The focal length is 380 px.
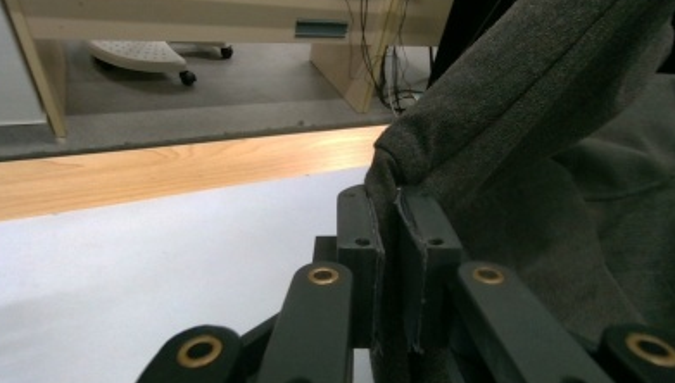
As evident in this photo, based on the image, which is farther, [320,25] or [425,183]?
[320,25]

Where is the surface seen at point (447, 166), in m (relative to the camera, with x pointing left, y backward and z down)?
(-0.035, -0.119, -0.008)

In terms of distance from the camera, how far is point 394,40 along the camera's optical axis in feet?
5.046

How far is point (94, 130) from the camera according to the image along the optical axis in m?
1.299

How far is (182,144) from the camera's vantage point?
52.80 inches

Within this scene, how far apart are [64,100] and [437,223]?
1.656 m

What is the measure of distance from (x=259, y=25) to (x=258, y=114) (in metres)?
0.377

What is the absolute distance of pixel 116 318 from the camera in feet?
0.749

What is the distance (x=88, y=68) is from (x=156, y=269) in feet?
5.615

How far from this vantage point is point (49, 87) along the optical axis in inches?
45.67

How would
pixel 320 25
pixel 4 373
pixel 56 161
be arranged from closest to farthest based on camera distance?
pixel 4 373
pixel 56 161
pixel 320 25

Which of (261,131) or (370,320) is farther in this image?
(261,131)

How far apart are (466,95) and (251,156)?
1.049 ft

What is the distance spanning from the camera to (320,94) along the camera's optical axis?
1818 millimetres

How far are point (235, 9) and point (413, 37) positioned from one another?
73.5 centimetres

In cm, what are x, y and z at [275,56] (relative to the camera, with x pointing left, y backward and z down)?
(33.5, -203.6, -73.2)

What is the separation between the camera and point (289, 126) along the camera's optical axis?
155.3 cm

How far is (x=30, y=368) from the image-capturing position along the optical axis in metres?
0.200

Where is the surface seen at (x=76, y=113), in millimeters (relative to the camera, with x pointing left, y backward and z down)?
(936, -1356, -282)

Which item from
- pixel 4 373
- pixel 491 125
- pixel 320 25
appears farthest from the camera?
pixel 320 25

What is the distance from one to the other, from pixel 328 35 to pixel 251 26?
0.299 meters

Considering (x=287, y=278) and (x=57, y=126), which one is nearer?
(x=287, y=278)

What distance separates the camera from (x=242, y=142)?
0.419 meters
